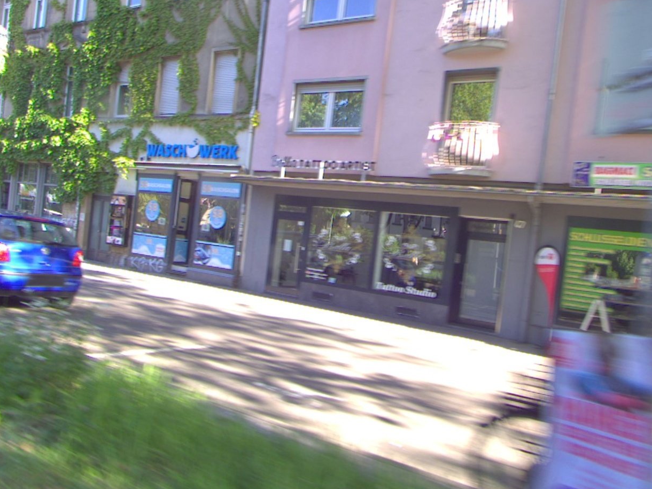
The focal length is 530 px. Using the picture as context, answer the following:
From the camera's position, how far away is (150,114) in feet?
59.0

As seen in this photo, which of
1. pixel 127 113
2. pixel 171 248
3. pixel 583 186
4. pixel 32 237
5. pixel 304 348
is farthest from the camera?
pixel 127 113

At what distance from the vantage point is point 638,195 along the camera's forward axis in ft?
32.0

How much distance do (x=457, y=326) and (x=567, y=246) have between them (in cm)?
294

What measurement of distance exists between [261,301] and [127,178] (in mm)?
7867

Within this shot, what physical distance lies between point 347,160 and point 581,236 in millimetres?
5834

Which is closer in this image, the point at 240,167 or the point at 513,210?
the point at 513,210

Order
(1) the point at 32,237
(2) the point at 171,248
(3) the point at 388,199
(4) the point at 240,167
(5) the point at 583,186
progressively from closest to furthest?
1. (1) the point at 32,237
2. (5) the point at 583,186
3. (3) the point at 388,199
4. (4) the point at 240,167
5. (2) the point at 171,248

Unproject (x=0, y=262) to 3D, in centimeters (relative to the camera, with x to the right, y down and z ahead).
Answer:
(-457, 25, 756)

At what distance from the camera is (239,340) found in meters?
8.24

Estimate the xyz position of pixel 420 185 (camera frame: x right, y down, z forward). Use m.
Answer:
(2.29, -1.37, 12.75)

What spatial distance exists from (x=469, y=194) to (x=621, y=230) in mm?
3083

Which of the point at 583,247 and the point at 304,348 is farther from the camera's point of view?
the point at 583,247

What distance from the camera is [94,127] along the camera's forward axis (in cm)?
1962

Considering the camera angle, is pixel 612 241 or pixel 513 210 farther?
pixel 513 210

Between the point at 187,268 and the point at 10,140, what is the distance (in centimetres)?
1107

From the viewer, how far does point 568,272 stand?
1093 centimetres

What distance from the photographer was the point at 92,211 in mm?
19747

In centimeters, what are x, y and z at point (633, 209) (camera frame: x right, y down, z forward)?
(611, -66, 1034)

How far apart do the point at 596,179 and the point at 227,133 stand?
33.6 ft

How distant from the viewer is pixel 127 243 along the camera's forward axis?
18.2 meters

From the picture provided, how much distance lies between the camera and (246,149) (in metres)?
15.7

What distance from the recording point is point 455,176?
12.1m
